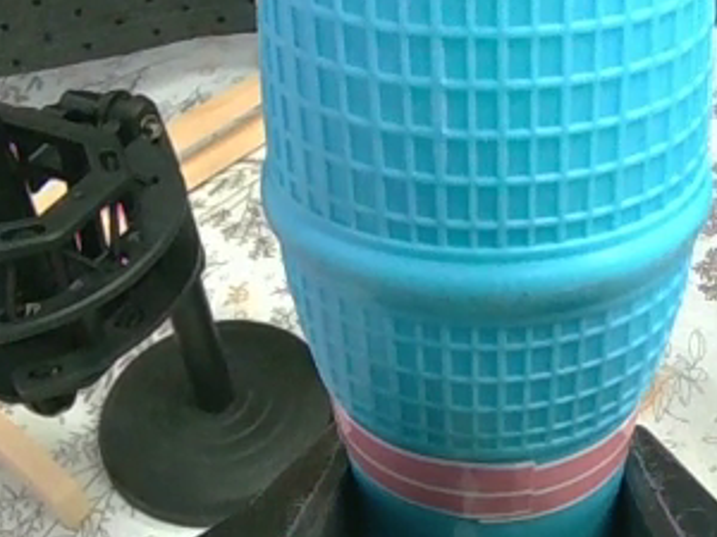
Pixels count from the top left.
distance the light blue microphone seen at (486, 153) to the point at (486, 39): 0.9 centimeters
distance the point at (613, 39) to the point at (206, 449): 40.4 centimeters
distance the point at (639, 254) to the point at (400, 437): 3.2 centimeters
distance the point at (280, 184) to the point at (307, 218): 0.4 centimeters
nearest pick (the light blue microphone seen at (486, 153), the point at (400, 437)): the light blue microphone seen at (486, 153)
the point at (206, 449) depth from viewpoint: 46.2 centimeters
